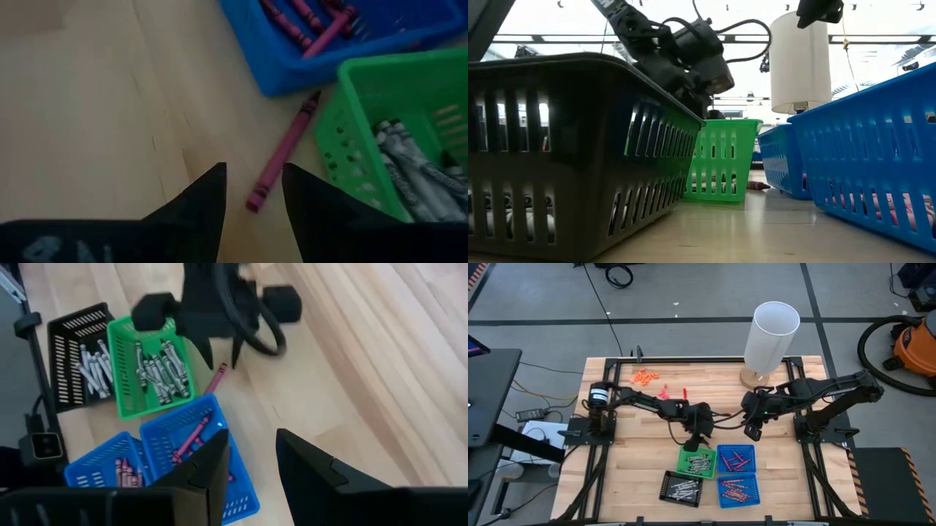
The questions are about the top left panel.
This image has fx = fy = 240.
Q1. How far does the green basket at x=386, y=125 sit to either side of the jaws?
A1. Close to 8.8 cm to the right.

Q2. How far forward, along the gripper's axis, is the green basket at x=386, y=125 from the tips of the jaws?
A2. Roughly 4.9 cm ahead of the tips.

